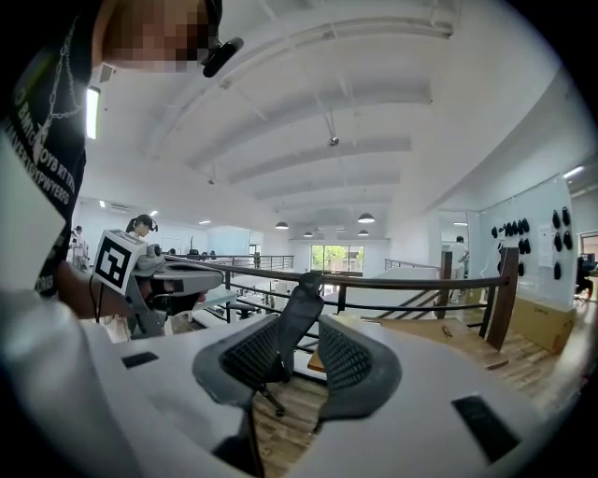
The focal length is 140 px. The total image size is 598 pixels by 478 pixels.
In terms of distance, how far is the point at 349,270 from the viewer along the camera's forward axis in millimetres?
6314

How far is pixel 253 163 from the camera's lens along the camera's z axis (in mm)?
3690

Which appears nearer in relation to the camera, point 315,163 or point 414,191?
point 414,191

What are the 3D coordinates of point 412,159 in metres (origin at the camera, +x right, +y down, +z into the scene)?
(2.689, -2.001, 2.506)

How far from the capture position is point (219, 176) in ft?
13.786

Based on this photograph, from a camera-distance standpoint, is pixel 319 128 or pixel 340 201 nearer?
pixel 319 128

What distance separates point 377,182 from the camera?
13.244ft

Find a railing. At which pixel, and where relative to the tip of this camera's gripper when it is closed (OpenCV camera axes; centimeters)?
(392,284), offset (72.7, 26.0, 83.6)

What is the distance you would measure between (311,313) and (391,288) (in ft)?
2.144

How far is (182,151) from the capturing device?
2.540 meters

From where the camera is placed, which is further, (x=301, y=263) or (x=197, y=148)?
(x=301, y=263)

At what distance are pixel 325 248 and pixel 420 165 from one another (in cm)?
481.1

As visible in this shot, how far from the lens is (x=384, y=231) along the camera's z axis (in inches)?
227.67

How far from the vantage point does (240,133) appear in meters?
2.428

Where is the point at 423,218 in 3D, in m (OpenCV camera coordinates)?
(3.083, -0.609, 2.790)

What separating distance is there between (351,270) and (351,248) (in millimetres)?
1013

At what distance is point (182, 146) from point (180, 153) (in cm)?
33.5

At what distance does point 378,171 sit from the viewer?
368.2 cm

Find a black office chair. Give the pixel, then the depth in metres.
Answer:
(296, 316), 0.935 metres
